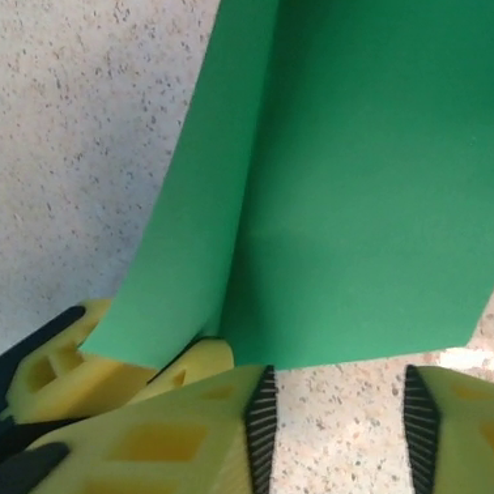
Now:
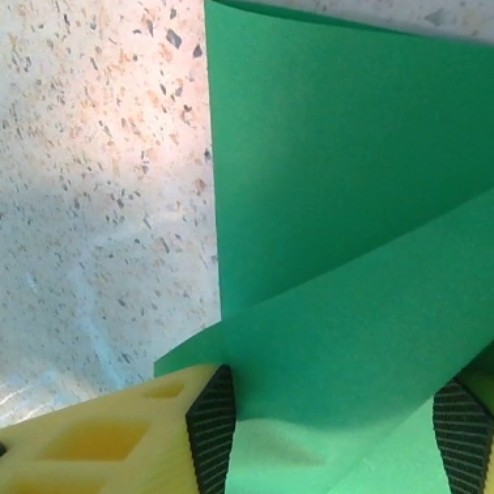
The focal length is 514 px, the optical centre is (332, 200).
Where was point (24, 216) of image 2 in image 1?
[102, 148]
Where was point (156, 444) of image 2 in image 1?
on the gripper
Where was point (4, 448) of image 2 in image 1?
on the gripper
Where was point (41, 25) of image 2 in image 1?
out of view
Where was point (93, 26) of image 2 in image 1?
out of view
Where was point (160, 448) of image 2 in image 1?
on the gripper
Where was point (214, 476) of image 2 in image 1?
on the gripper
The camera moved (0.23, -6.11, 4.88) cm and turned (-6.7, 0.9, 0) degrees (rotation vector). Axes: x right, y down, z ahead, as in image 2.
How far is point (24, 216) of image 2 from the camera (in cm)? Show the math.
Match in image 1: (102, 148)
Lens distortion: small
With the camera's turn undone = (102, 148) rotated by (6.7, -0.9, 0) degrees = (88, 86)
Shift in y = 86 - 216 = -130 px
Pixels from centre = 86 - 200 = -114 px
Depth = (focal length × move down - pixels from centre × move ahead) / shift = (514 × (-6.11) - (-114) × 4.88) / (-130) = (-3140.54 - (-556.32)) / (-130) = -2584.22 / (-130) = 19.9 cm
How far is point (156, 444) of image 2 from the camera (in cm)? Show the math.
Match in image 1: it moves with the camera, so can't triangulate
Depth by eye ≈ 6.2 cm
